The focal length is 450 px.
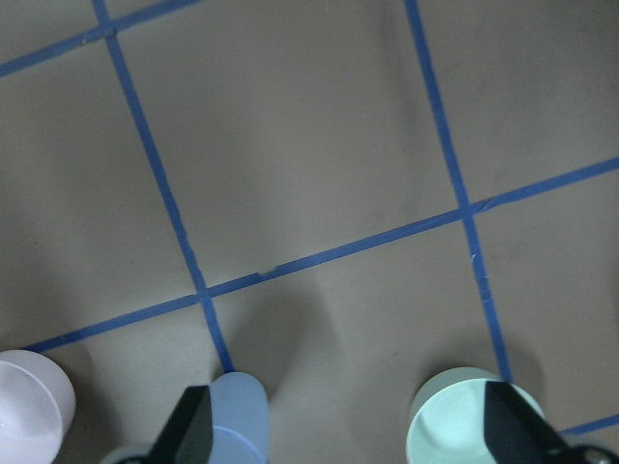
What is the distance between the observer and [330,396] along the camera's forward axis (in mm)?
424

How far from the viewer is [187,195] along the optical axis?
39.1cm

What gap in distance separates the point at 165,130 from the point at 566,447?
14.07 inches

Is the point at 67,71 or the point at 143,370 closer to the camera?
the point at 67,71

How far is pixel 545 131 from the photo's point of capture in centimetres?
37.8

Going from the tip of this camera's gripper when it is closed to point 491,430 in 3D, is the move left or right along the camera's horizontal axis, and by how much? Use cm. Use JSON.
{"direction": "right", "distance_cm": 4.4}

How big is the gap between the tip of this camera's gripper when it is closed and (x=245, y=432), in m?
0.20

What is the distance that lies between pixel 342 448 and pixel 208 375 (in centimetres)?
14.7

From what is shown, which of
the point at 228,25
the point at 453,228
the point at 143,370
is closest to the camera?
the point at 228,25

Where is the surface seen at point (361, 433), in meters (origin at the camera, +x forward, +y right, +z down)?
(0.430, 0.048, 0.193)

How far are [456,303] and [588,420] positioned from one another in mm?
177

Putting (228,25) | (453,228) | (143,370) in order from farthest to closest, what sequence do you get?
(143,370)
(453,228)
(228,25)

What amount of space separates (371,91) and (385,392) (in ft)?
0.90

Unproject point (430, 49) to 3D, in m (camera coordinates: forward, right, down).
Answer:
(0.367, 0.097, -0.149)

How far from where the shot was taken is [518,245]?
1.298ft

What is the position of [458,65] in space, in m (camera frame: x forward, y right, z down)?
(0.369, 0.121, -0.137)

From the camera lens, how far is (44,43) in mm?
370

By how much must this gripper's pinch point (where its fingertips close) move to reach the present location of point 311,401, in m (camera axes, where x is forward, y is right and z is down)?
(0.265, -0.011, 0.103)

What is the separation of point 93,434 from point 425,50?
463mm

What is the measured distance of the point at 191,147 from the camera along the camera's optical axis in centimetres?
38.4

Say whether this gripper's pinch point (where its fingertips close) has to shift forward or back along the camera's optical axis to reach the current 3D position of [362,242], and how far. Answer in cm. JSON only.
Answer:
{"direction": "forward", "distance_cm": 23.7}

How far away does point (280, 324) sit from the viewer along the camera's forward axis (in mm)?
412

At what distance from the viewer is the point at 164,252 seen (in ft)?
1.31

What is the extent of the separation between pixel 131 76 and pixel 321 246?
0.21 meters

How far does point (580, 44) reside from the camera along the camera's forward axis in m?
0.36

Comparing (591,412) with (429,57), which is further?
(591,412)

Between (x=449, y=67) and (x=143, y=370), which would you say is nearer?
(x=449, y=67)
